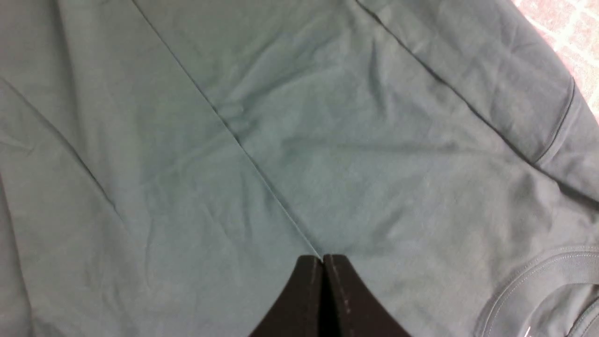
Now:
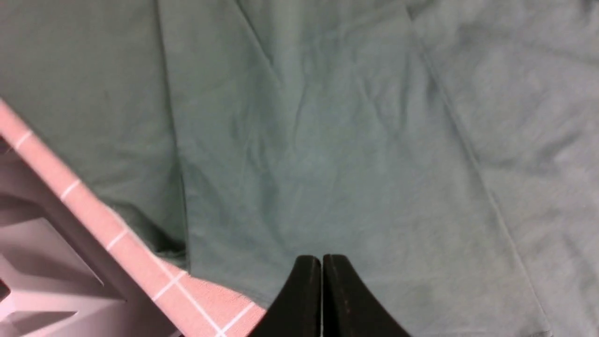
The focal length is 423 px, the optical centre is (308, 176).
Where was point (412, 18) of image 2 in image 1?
[240, 143]
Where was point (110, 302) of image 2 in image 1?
out of view
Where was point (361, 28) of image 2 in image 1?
[196, 159]
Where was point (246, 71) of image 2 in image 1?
[92, 219]
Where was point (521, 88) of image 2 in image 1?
[345, 182]
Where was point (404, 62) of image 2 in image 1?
[240, 181]
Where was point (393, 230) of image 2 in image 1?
out of view
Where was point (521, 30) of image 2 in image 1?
[333, 135]
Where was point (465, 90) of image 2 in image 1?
[298, 194]
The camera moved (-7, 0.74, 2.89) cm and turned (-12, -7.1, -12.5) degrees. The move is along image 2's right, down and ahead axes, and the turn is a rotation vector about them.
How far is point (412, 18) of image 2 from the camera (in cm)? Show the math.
Match in image 1: (240, 143)
Lens distortion: small
With the camera's turn undone = (240, 143) rotated by (12, 7.1, 12.5) degrees = (310, 44)
Disparity in x = 310 − 412 = -102 px
Pixels from centre = 310 − 308 = 2 px
Depth = (focal length × move right − pixels from centre × move ahead) / disparity = (423 × (-7) − 2 × 2.89) / (-102) = (-2961 − 5.78) / (-102) = -2966.78 / (-102) = 29.1 cm
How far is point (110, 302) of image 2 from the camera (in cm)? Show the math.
Match in image 1: out of view, so can't triangulate
Depth ≈ 48.6 cm
